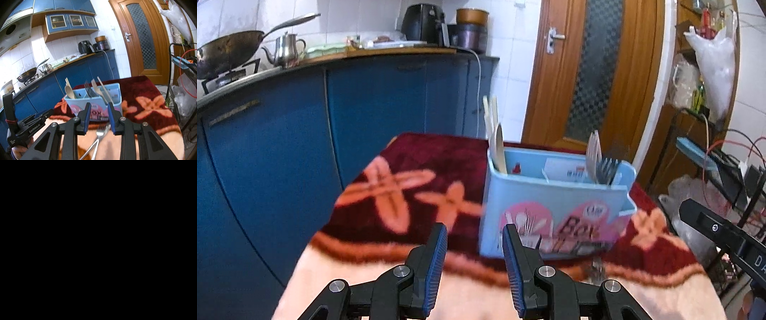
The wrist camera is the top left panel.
Input: Distance of the metal fork at x=98, y=132 relative to the spot at x=110, y=58? No need to be exact.
Output: ~1380 mm
Input: Distance of the blue caddy at x=94, y=104 relative to the spot at x=64, y=77? No need to be exact.
Output: ~681 mm
Input: Distance of the wooden spoon at x=69, y=91 relative to the spot at x=77, y=51? No need to be exact.
Output: ~1333 mm
Input: Distance of the spot at x=146, y=78 relative to the spot at x=79, y=25? No need to be exact.
Output: ~1335 mm
Input: Distance of the spot at x=67, y=54 relative to the spot at x=62, y=125? No need to be exact.
Output: ~1420 mm
Input: Is the wooden spoon at x=69, y=91 or is the blue caddy at x=94, y=104 the farther one from the camera?
Output: the wooden spoon
Input: I want to know how far the metal fork at x=98, y=132 is from the camera. No need to be exact.
Output: ~190 mm
Input: does the camera sit more than 500 mm from the spot at x=79, y=25
Output: yes
